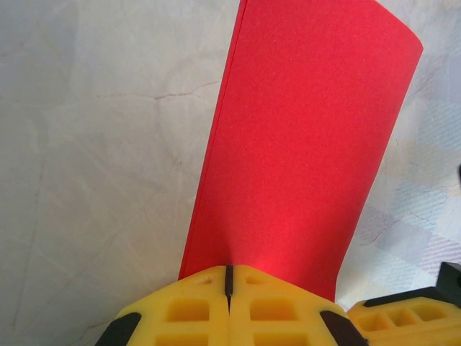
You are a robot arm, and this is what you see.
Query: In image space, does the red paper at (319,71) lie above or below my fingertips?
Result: above
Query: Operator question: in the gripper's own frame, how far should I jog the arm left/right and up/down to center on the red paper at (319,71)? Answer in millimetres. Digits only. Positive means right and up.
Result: (27, 63)
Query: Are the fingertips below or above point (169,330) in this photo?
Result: above
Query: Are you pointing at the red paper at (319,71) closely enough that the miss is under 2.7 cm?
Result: no
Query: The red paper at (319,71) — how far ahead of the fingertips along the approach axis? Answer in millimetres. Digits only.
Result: 20
